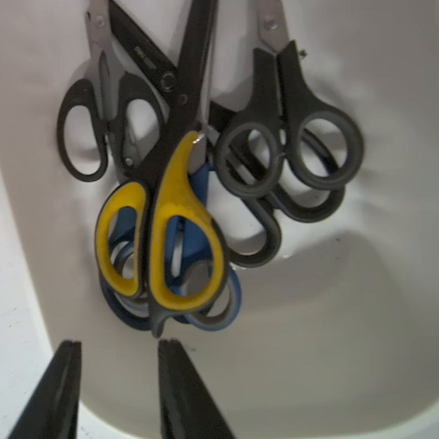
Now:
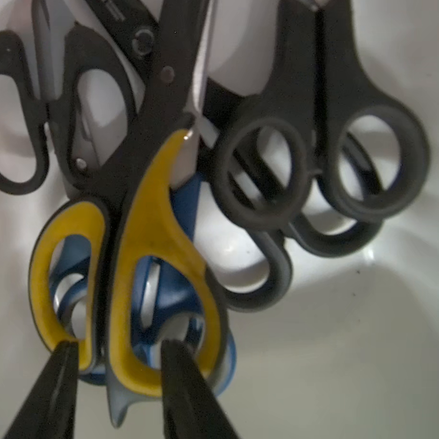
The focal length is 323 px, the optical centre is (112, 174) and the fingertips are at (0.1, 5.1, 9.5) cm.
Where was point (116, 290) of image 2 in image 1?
[153, 240]
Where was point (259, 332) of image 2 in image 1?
[266, 289]
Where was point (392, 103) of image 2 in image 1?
[332, 109]
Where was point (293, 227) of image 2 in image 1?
[277, 200]
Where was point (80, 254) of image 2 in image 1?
[130, 224]
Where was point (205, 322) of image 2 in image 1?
[216, 259]
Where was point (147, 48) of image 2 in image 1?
[170, 84]
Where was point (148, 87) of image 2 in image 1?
[172, 108]
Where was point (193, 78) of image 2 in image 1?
[200, 101]
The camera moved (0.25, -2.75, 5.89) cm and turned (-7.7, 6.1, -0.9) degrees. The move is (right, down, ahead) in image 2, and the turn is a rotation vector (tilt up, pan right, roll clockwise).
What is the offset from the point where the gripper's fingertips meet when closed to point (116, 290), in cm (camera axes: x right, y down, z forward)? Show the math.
Same point in image 1: (153, 240)
Lens distortion: small
With the camera's turn undone = (153, 240) rotated by (7.7, -6.1, 0.9) degrees = (117, 196)
Parallax in y = 196 - 290 = -94 px
Pixels from centre = 196 - 174 = 22 px
Depth = (focal length * move down - pixels from centre * move ahead) / parallax = (323 * (-2.75) - 22 * 5.89) / (-94) = (-888.25 - 129.58) / (-94) = -1017.83 / (-94) = 10.8 cm
Right of the camera ~ 0.1 cm
Down from the camera ~ 3.7 cm
Offset = (right, down, depth) - fingertips = (0.1, 3.7, 10.8) - (0.1, 5.1, 9.5) = (0.0, -1.4, 1.3) cm
Between the fingers? no
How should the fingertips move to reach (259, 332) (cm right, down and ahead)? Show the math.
Same point in image 1: (266, 289)
Lens distortion: small
With the camera's turn undone = (266, 289) rotated by (7.7, -6.1, 0.9) degrees = (220, 240)
Parallax in y = 240 - 332 = -92 px
Pixels from centre = 240 - 174 = 66 px
Depth = (focal length * move down - pixels from centre * move ahead) / parallax = (323 * (-2.75) - 66 * 5.89) / (-92) = (-888.25 - 388.74) / (-92) = -1276.99 / (-92) = 13.9 cm
Right of the camera ~ 6.3 cm
Down from the camera ~ 6.4 cm
Offset = (right, down, depth) - fingertips = (6.3, 6.4, 13.9) - (0.1, 5.1, 9.5) = (6.2, 1.3, 4.4) cm
Between the fingers? no
